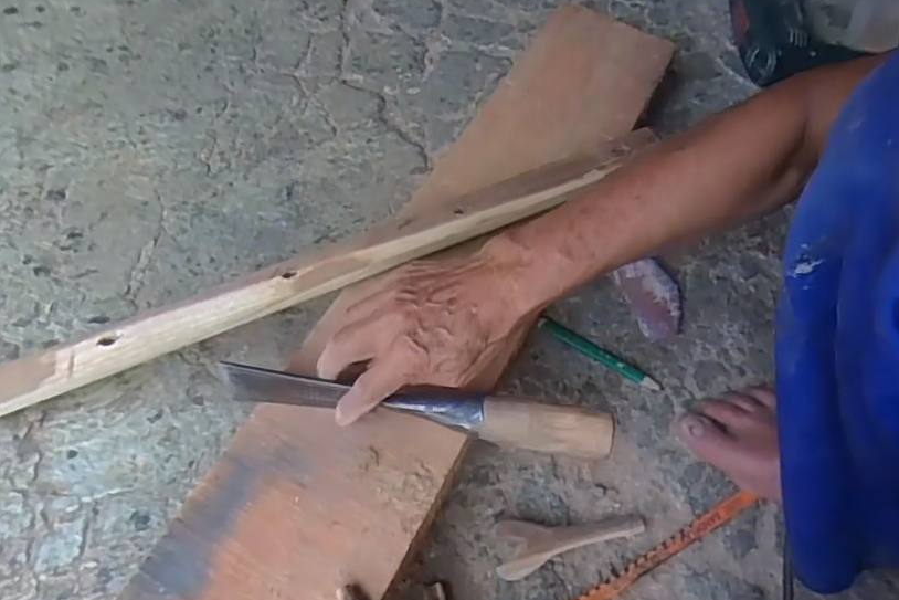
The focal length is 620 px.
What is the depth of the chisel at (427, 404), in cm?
44.5
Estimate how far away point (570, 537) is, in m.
0.468
